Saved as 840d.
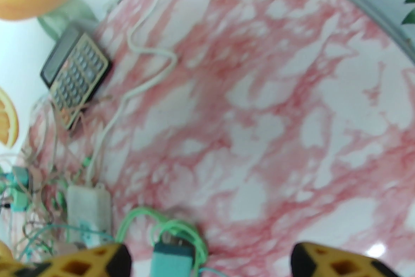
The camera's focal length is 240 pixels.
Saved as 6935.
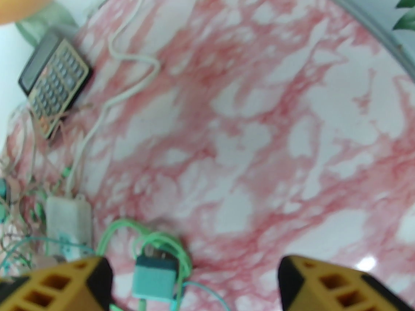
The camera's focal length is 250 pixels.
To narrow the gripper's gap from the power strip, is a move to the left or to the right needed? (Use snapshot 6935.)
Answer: Left
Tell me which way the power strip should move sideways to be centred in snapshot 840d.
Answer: Right
